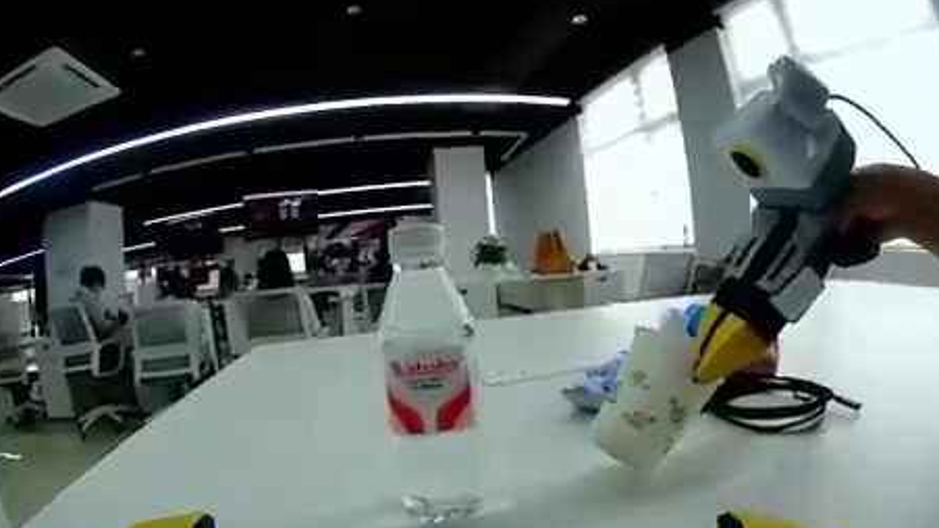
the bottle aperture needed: 0.049 m
